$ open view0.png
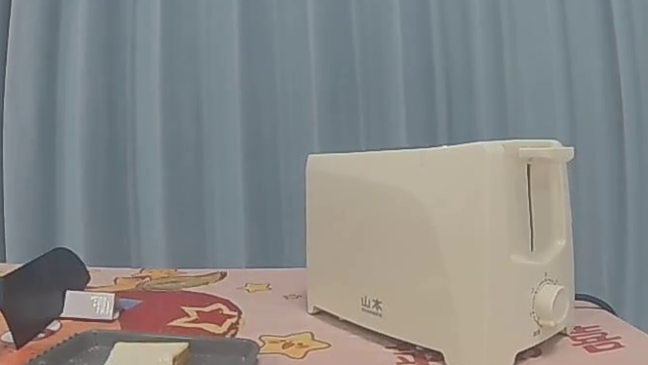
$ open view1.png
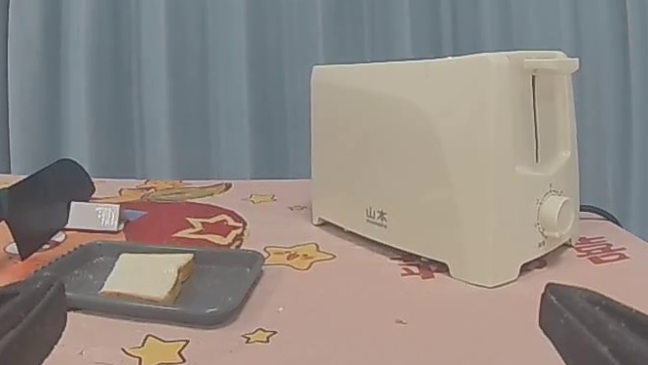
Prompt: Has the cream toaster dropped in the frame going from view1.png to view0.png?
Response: Yes

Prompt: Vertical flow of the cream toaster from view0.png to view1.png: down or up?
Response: Up

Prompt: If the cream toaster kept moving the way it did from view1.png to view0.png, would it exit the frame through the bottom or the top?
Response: The bottom

